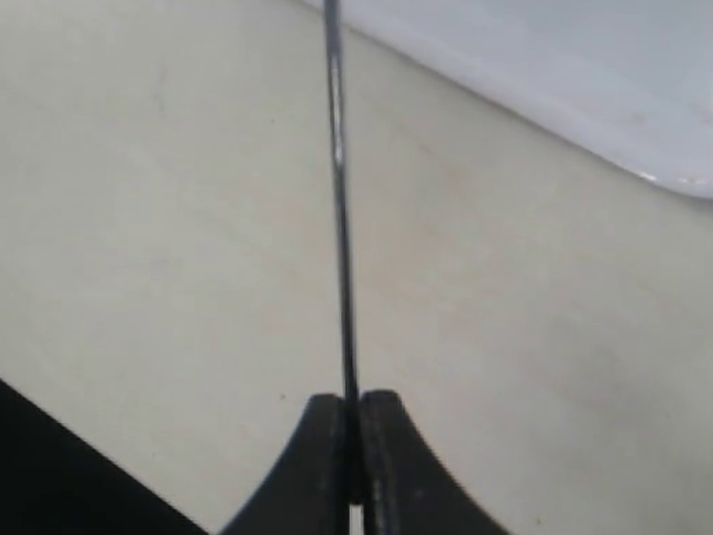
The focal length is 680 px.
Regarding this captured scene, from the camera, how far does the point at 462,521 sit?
77 mm

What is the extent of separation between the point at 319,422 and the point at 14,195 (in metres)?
0.176

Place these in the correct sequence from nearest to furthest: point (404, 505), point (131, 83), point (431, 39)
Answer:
point (404, 505) → point (431, 39) → point (131, 83)

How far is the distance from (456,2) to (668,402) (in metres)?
0.119

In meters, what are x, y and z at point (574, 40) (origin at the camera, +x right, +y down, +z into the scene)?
(0.054, -0.056, 0.171)

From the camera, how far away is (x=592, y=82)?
17.0 centimetres

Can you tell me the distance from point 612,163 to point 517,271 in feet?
0.121

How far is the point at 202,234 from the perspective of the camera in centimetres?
21.3

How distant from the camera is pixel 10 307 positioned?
0.240 m

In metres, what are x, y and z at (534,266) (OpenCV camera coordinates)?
(0.048, 0.000, 0.186)

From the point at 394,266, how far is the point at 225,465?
0.090 m

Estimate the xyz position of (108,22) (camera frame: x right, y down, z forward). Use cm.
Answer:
(-7.7, -7.6, 21.1)

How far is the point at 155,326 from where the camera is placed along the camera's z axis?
224mm

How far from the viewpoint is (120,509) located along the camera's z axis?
0.829 ft

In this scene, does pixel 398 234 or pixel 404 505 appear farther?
pixel 398 234

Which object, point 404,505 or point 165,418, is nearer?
point 404,505

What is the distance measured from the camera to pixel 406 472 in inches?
3.47

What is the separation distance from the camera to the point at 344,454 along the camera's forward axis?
0.094 meters

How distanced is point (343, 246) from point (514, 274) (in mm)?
50

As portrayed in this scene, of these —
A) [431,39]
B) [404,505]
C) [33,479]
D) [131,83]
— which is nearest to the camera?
[404,505]

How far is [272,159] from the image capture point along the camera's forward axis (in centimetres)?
20.2

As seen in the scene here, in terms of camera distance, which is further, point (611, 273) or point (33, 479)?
point (33, 479)
